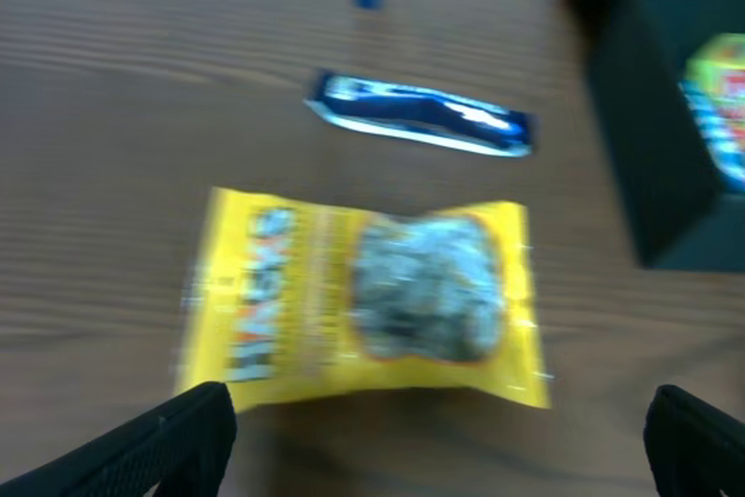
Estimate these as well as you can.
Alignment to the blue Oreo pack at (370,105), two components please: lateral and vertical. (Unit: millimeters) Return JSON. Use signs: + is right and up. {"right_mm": -42, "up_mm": 28}
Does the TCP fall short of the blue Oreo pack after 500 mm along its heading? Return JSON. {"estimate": false}
